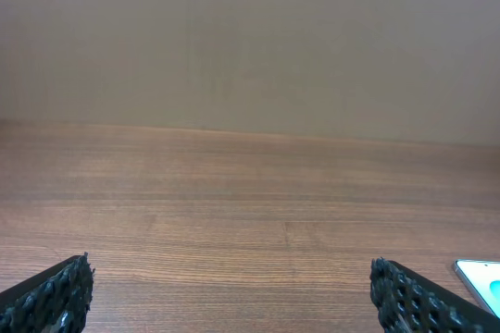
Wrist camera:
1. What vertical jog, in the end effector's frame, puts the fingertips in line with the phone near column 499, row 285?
176 millimeters down
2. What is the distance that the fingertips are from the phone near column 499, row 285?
362 millimeters
